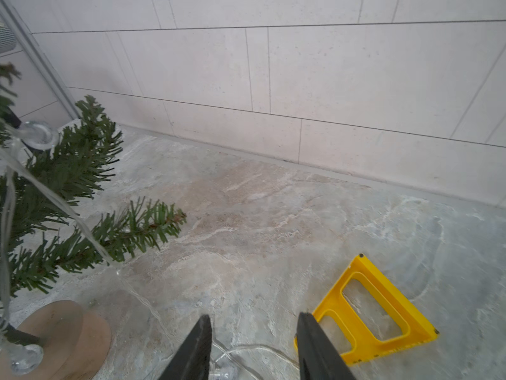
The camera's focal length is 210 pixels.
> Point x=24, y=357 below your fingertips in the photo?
Yes.
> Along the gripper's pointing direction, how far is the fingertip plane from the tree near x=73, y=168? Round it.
10cm.
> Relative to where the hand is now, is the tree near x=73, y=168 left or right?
Left.
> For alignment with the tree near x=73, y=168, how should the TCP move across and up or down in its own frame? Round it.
Left by 15cm; up by 3cm.
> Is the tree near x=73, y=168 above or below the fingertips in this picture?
Above.
